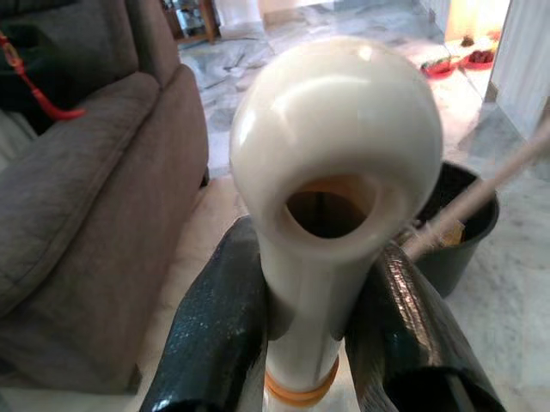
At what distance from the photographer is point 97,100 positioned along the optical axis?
835 mm

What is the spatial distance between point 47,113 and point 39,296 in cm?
46.0

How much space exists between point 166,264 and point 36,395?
0.463m

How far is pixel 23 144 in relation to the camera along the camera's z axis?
84.8cm

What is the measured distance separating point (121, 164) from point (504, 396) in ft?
3.171

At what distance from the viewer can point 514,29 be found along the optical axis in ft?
3.979

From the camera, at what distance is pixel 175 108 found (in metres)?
1.002

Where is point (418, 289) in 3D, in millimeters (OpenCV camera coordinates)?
(26, 16, 66)

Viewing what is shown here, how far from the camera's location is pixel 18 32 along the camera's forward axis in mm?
804

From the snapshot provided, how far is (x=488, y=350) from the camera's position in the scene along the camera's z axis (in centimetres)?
80.0

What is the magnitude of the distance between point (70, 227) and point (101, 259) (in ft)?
0.338

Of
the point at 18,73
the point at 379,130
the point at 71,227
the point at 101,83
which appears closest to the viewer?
the point at 379,130

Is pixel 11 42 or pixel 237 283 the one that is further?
pixel 11 42

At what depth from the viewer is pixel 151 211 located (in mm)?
863

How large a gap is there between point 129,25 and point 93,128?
12.75 inches

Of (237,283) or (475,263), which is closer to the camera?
(237,283)

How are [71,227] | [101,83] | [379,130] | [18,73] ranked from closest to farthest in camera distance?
[379,130] < [71,227] < [18,73] < [101,83]

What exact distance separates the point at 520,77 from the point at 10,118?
1538mm

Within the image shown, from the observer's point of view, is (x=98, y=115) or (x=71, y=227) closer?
(x=71, y=227)

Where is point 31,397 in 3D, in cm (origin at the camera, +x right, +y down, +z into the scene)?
(-64.5, 49.8, 90.4)

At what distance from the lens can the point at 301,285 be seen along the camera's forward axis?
0.062 m

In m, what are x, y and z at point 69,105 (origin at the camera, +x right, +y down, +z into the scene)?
(-0.514, -0.247, 0.846)

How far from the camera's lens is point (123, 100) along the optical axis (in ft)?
2.768
